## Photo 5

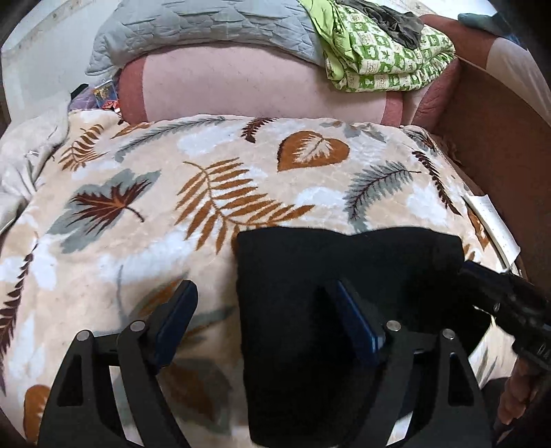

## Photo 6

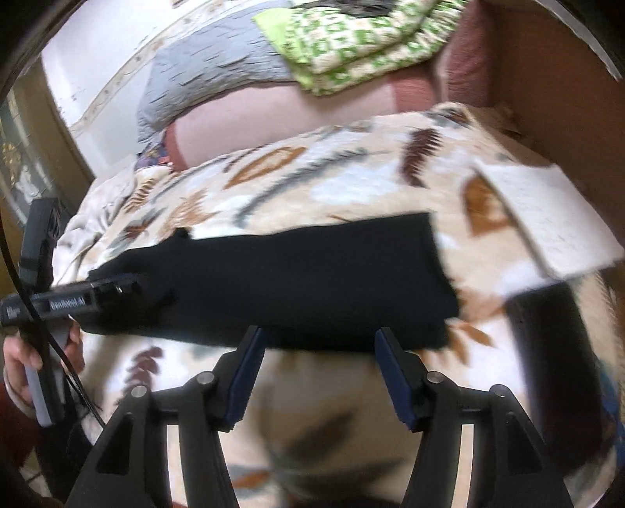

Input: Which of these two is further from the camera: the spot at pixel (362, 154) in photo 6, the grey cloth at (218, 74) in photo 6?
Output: grey cloth at (218, 74) in photo 6
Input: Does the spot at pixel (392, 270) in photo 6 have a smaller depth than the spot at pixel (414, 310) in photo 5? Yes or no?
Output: no
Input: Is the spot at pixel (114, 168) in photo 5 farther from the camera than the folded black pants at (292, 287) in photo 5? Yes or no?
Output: yes
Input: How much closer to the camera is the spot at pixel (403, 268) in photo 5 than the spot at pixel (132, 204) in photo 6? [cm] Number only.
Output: 39.9
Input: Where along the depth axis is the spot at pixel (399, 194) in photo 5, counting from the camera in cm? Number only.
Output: 27.4
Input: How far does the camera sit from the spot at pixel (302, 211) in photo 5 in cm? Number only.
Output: 23.6
